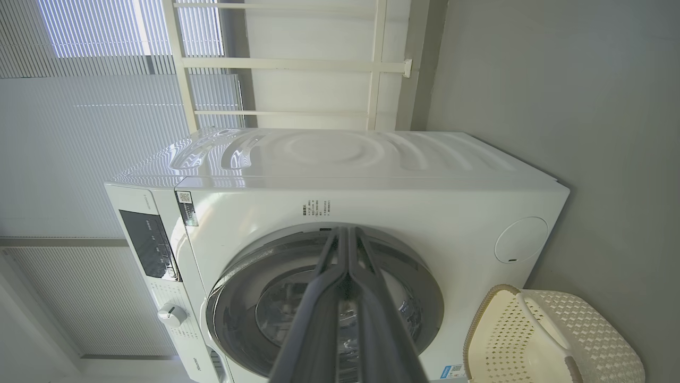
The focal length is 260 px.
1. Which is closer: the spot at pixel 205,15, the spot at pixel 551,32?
the spot at pixel 551,32
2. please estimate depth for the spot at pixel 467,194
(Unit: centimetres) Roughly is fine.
42 centimeters
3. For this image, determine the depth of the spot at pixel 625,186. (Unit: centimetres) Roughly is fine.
37 centimeters
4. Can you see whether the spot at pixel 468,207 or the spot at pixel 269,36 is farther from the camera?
the spot at pixel 269,36
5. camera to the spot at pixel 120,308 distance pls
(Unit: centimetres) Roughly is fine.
170 centimeters
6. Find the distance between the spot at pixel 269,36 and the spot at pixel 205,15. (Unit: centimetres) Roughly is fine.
26 centimeters
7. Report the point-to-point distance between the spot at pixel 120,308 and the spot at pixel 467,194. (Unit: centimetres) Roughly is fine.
226 centimeters
